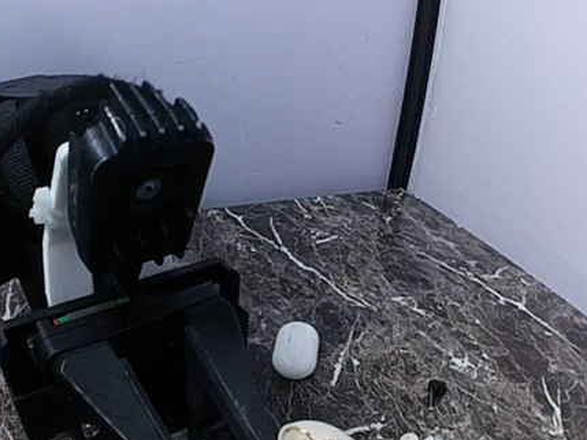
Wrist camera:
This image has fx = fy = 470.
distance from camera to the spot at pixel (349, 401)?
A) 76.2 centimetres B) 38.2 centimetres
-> B) 38.2 centimetres
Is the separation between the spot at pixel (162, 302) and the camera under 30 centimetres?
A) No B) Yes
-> B) Yes
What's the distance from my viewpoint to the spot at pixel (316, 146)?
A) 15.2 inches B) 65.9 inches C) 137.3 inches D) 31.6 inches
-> D) 31.6 inches
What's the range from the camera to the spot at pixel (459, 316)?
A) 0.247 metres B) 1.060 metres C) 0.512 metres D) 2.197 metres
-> C) 0.512 metres
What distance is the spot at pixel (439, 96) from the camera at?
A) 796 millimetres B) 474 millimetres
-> A) 796 millimetres
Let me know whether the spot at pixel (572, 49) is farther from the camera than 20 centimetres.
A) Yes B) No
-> A) Yes
